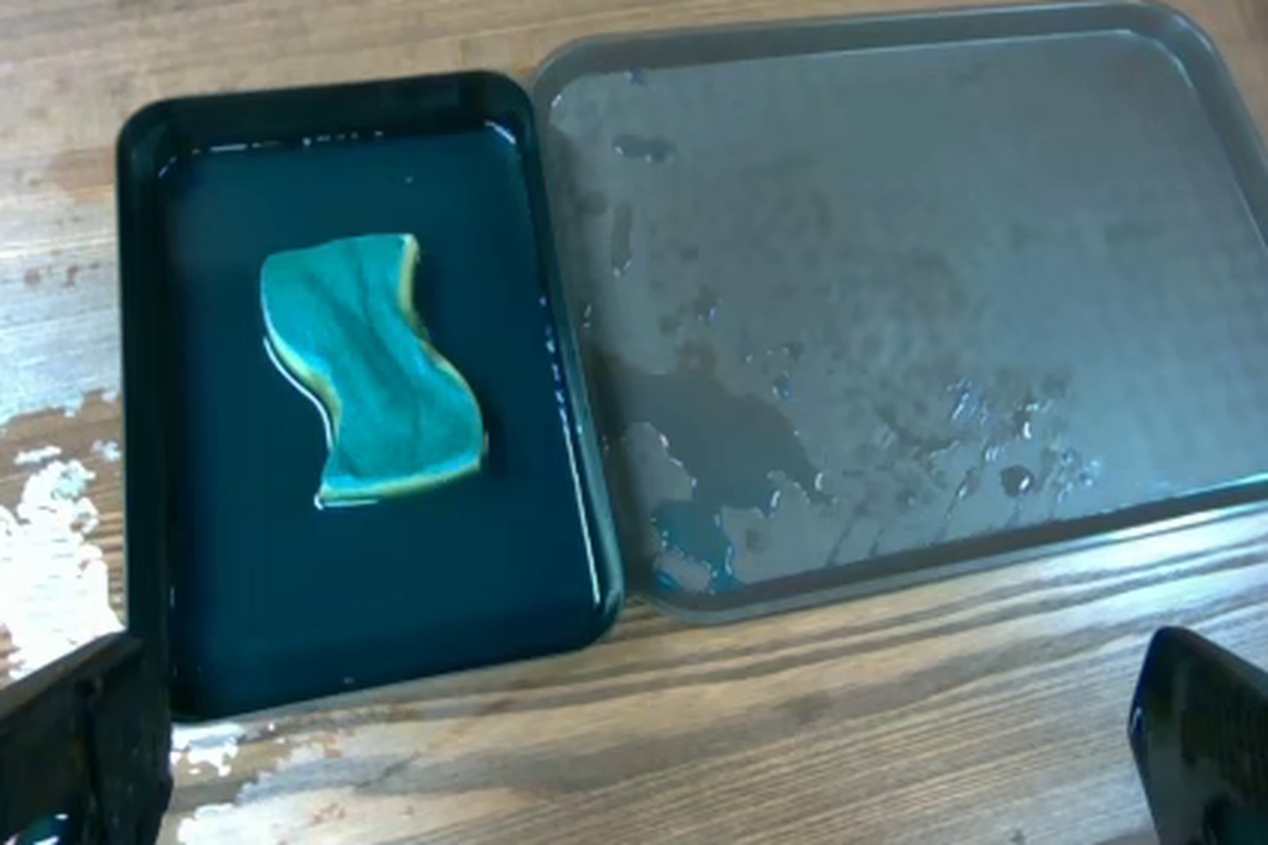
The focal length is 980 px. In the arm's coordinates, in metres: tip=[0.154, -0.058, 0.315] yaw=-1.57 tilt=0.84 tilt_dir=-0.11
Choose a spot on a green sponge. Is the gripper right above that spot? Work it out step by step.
Green sponge: pixel (346, 340)
Where the gripper would land: (547, 713)
Gap right in the picture ~ -0.094 m
Gap up in the picture ~ 0.148 m
Picture right, in the arm's axes = (cos(yaw), sin(yaw)) = (cos(-1.57), sin(-1.57)) = (0.001, -1.000)
Picture up, in the arm's axes = (-sin(yaw), cos(yaw)) = (1.000, 0.001)
Move = gap right * picture right + gap up * picture up = -0.094 * (0.001, -1.000) + 0.148 * (1.000, 0.001) = (0.148, 0.094) m
Goal = tip + move = (0.154, -0.058) + (0.148, 0.094) = (0.302, 0.036) m
Length of the move = sqrt(0.148**2 + 0.094**2) = 0.175 m
Lined up (within 0.02 m)? 0.175 >= 0.02, so no
